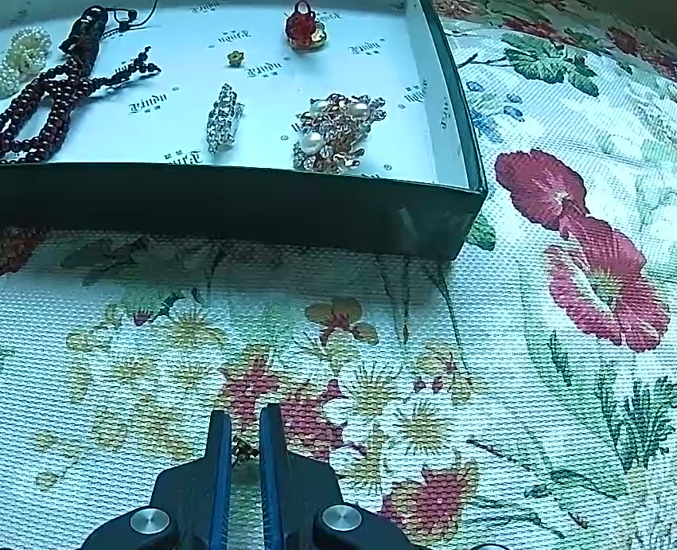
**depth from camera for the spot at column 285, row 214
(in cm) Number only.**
15.2

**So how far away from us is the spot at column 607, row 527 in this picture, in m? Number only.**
0.121

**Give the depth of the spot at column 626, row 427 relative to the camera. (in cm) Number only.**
14.1

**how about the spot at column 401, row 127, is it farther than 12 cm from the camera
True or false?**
True

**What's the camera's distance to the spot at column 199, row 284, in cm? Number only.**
15.5

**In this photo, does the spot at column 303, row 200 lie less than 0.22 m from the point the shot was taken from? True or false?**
True

